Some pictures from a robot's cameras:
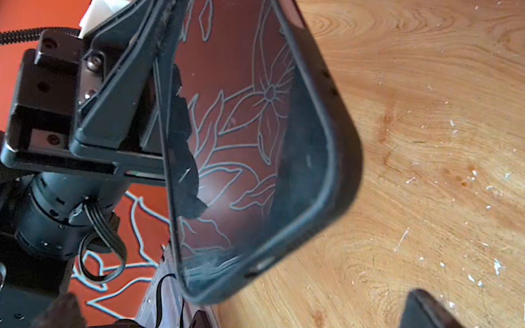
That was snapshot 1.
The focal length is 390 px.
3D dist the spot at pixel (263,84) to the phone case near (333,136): 1 inch.
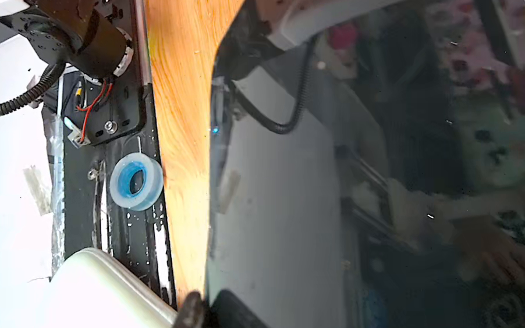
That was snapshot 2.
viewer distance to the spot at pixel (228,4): 17 inches.
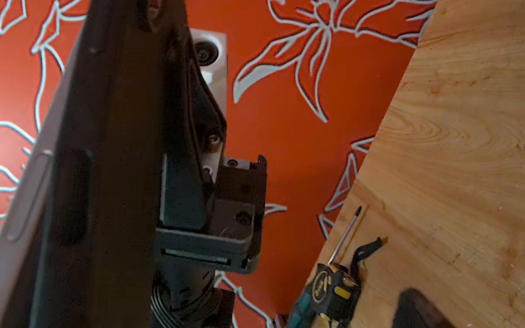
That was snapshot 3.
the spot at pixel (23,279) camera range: 3 inches.
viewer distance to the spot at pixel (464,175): 17 inches.
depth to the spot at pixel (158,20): 5 inches.
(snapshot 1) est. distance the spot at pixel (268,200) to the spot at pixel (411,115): 11 inches.
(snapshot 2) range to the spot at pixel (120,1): 19 inches.
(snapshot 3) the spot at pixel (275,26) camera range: 26 inches.
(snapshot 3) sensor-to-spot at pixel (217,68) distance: 10 inches.
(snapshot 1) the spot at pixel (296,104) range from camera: 3 inches.
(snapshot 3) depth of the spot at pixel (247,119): 27 inches.
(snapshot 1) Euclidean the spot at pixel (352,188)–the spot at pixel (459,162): 10 inches.
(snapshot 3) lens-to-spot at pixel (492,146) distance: 17 inches.
